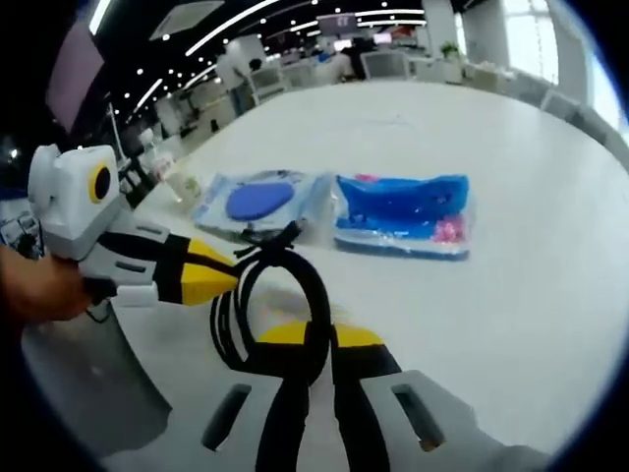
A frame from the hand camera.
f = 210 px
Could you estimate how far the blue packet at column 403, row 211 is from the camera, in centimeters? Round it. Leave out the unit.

19

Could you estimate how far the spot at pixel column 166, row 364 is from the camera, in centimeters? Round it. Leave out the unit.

14

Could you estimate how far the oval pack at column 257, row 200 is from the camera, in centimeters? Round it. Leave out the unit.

27

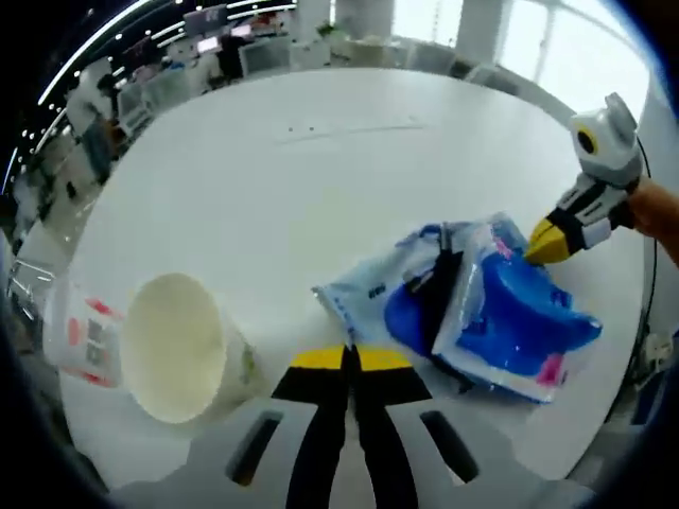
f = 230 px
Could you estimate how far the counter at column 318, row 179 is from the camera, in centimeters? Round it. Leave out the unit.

25

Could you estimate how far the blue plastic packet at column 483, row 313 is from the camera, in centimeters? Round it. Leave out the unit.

11

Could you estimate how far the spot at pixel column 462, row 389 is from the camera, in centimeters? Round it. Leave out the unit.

12

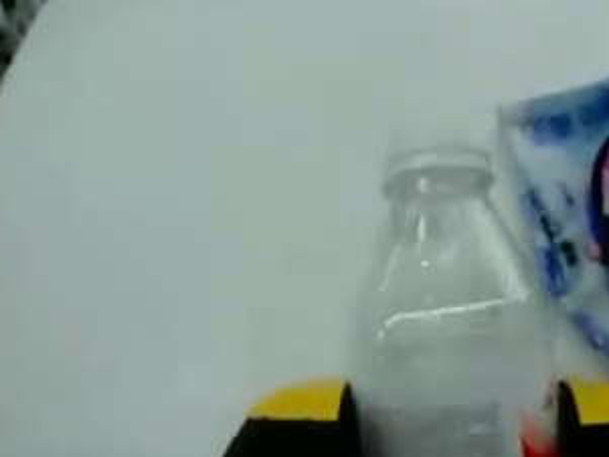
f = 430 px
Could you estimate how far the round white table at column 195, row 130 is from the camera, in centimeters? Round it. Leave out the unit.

27

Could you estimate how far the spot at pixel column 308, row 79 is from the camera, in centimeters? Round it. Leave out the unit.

27

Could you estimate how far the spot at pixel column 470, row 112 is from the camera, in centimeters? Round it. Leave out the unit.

22

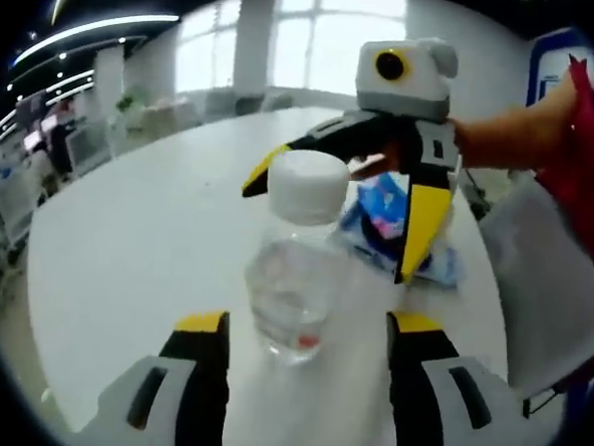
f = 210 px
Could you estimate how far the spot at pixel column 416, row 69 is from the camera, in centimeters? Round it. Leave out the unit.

10

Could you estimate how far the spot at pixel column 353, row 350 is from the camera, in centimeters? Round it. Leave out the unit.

18

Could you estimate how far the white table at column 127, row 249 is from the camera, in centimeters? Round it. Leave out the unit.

25

